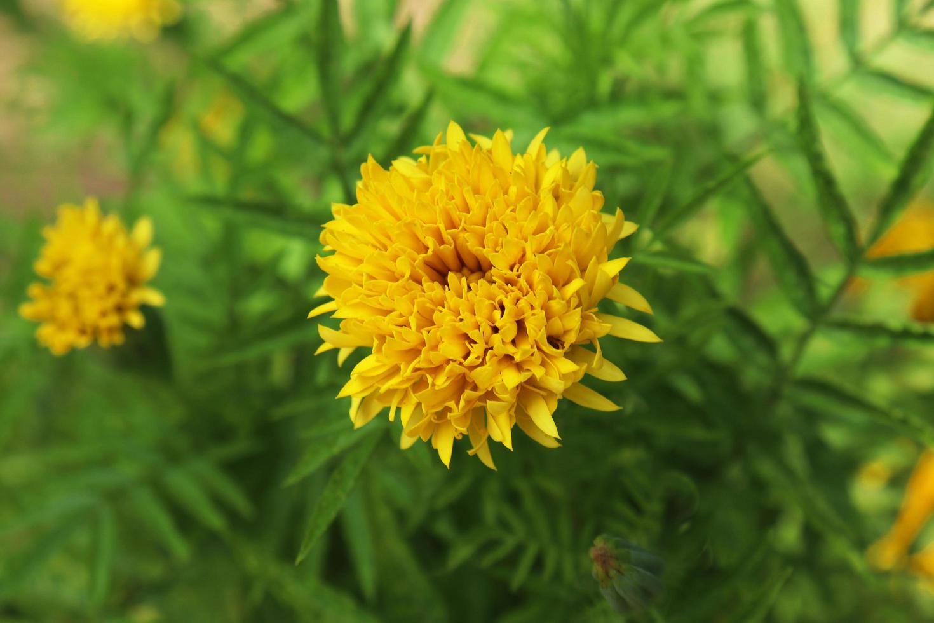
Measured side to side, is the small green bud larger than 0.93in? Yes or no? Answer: no
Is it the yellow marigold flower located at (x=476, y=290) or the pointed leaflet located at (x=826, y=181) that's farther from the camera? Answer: the pointed leaflet
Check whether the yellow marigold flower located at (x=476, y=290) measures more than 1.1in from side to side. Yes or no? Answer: yes
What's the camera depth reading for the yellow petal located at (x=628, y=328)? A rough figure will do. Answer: approximately 8in
